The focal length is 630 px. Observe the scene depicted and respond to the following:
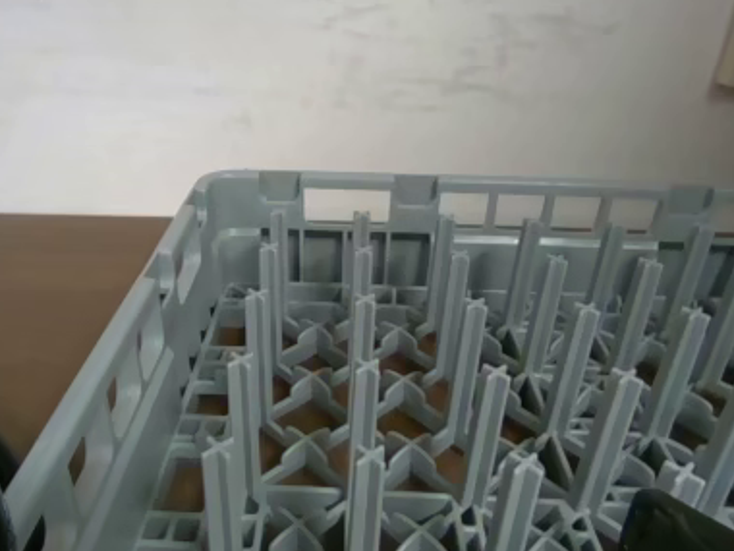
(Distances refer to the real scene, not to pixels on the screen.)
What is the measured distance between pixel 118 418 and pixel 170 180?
38.5cm

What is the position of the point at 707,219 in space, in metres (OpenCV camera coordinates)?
(0.230, -0.038, 0.449)

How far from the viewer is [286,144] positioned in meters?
0.595

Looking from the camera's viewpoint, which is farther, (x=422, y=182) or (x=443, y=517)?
(x=422, y=182)

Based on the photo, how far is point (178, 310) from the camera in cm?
34.0

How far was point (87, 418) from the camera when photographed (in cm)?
22.2

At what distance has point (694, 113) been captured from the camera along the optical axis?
610 mm

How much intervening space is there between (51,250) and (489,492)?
436 mm

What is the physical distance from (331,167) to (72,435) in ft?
1.432

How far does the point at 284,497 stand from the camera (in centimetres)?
29.2

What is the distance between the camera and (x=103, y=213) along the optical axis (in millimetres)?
615

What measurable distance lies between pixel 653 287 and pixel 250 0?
394 mm

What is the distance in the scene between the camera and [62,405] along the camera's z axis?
0.710 ft

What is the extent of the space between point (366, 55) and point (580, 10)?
187mm

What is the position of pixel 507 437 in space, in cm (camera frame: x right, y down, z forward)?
(7.7, 9.0, 35.5)

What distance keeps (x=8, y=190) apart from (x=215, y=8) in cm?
27.6

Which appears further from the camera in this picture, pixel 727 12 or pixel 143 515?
pixel 727 12

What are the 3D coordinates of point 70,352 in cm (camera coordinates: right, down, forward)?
(-20.5, 5.3, 41.4)

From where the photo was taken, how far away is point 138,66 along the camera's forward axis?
553 mm

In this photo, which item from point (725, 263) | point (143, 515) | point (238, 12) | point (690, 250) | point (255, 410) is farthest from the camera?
point (238, 12)

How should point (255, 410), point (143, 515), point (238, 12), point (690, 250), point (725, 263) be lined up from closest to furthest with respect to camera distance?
1. point (143, 515)
2. point (255, 410)
3. point (690, 250)
4. point (725, 263)
5. point (238, 12)

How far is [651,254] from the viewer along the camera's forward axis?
0.430 metres

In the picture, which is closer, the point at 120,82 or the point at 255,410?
the point at 255,410
